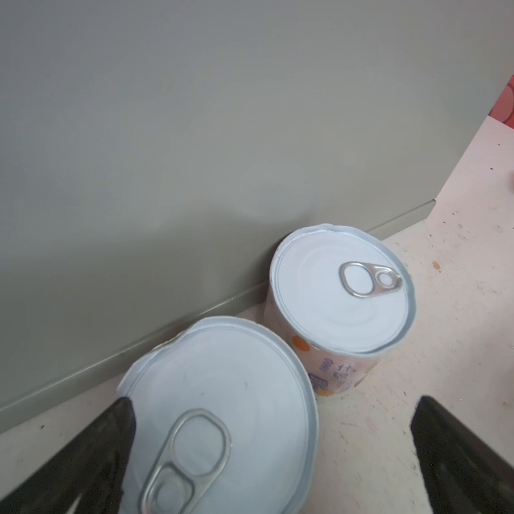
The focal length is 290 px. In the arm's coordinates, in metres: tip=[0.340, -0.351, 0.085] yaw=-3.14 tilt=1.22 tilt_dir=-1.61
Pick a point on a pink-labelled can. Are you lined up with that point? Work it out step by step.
Pink-labelled can: at (340, 304)
Where the gripper would land if lowered vertically: (266, 430)
Gap right in the image ~ 0.035 m
Gap up in the image ~ 0.051 m
Image right, in the arm's axes = (cos(yaw), sin(yaw)) = (cos(-3.14), sin(-3.14)) = (-1.000, -0.002)
Image up, in the arm's axes = (-sin(yaw), cos(yaw)) = (0.002, -1.000)
Move = gap right * image right + gap up * image up = 0.035 * (-1.000, -0.002) + 0.051 * (0.002, -1.000) = (-0.035, -0.051) m
Target = tip + move = (0.340, -0.351) + (-0.035, -0.051) = (0.305, -0.402) m
Length of the move = sqrt((-0.035)**2 + (-0.051)**2) = 0.062 m
Lined up (within 0.02 m)? 0.062 >= 0.02, so no
